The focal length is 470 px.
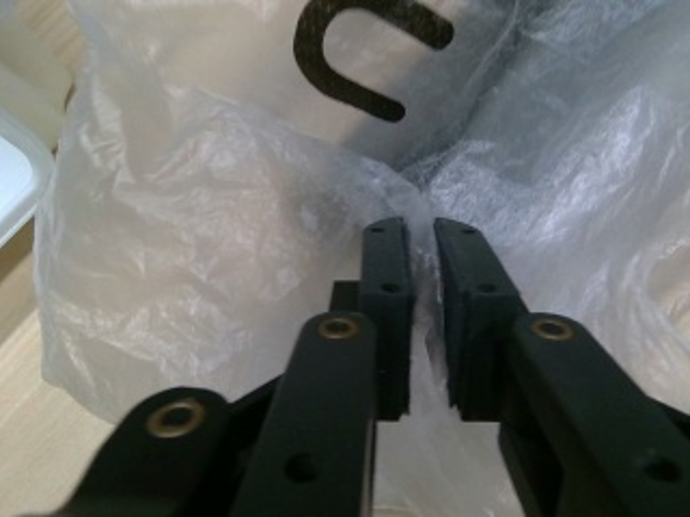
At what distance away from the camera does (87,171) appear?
5.73 inches

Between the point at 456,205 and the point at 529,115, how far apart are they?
0.143 ft

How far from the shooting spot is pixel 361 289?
0.084 metres

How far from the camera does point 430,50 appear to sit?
0.519 feet

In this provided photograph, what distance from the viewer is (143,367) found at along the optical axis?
0.136 meters

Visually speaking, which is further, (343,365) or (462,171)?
(462,171)

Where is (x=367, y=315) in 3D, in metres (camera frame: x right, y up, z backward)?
(0.004, -0.010, -0.083)

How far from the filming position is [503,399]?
7.7 centimetres

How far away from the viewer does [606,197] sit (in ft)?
0.462

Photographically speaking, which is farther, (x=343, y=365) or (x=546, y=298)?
(x=546, y=298)

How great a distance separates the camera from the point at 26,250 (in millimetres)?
184

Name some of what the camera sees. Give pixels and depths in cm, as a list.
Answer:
- plastic bag [255, 240]: 14.4 cm

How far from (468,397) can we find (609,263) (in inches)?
3.56

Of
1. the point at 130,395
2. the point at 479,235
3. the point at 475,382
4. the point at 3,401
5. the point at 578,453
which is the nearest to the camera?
the point at 578,453

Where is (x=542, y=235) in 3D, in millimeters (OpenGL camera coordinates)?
(60, 7, -138)

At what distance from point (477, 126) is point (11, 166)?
0.179m

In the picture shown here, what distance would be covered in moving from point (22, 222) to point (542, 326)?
0.178 metres

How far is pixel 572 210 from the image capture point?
0.140 m
